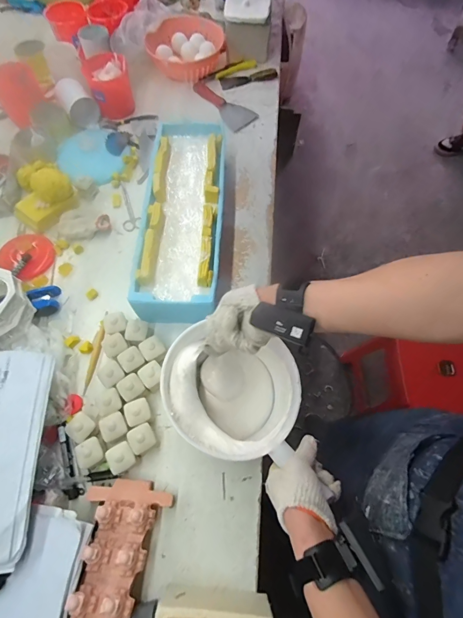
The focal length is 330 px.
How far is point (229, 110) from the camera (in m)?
0.96
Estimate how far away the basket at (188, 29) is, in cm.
101.1
